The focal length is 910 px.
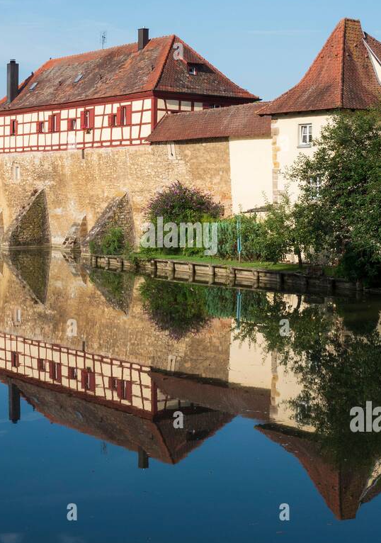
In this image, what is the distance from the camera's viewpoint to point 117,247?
30986mm

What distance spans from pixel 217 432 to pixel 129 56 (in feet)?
88.4

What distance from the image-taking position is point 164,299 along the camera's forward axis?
20.7 meters

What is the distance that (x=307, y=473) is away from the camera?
8.45 meters

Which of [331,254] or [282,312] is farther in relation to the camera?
[331,254]

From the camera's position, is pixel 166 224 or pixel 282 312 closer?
pixel 282 312

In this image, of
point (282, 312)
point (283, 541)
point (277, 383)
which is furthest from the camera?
point (282, 312)

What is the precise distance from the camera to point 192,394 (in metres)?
11.4

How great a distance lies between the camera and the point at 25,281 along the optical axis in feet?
82.1

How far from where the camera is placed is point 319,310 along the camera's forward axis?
18.6 metres

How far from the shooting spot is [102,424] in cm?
1032

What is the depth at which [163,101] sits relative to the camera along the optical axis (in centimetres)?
3156

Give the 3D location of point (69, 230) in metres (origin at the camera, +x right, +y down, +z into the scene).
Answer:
(-4.78, -1.63, 35.75)

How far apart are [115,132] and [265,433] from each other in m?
24.5

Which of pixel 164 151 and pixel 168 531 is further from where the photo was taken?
pixel 164 151

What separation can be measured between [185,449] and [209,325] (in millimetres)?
7544

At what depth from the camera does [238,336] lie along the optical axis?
15.5m

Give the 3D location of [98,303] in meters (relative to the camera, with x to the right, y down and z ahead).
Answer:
(-2.04, 0.69, 20.06)

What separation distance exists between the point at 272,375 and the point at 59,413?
3.14 metres

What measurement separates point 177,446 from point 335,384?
116 inches

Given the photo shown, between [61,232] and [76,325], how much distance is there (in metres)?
20.2

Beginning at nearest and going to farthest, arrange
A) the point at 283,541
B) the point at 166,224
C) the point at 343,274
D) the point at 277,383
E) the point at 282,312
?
the point at 283,541, the point at 277,383, the point at 282,312, the point at 343,274, the point at 166,224

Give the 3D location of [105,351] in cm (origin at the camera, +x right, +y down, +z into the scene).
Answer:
(-133, 125, 1423)
